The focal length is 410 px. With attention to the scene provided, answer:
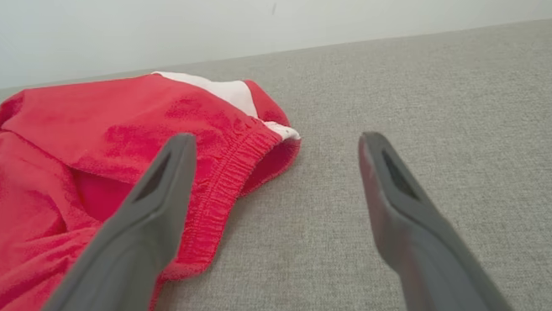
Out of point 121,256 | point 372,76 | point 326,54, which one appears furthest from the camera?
point 326,54

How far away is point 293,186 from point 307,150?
0.03 metres

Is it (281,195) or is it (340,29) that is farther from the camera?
(340,29)

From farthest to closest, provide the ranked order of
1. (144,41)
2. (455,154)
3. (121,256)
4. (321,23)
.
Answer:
(144,41) > (321,23) > (455,154) > (121,256)

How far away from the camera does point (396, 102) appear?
29.1 cm

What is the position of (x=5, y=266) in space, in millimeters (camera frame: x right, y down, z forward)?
(-117, 47, 187)

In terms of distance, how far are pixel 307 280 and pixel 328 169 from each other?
2.84 inches

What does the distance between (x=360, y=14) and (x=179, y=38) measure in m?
0.26

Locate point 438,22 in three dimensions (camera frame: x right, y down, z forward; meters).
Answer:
(0.215, -0.175, 0.520)

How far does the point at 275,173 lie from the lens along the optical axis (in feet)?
0.82

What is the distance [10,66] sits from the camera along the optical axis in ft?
2.15

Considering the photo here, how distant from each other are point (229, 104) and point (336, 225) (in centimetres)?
8.7

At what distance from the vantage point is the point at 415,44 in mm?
376

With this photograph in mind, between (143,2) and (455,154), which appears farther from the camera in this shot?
(143,2)

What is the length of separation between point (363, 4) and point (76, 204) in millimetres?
434

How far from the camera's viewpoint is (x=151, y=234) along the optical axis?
0.08m

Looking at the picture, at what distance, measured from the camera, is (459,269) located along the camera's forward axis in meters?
0.07

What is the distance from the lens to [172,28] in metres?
0.58

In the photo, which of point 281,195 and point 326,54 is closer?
point 281,195

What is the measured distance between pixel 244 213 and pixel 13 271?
11.0 cm

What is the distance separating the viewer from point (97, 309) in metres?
0.07

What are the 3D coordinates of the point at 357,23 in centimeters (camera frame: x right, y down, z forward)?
(11.1, -17.8, 53.7)

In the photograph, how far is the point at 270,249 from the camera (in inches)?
8.52
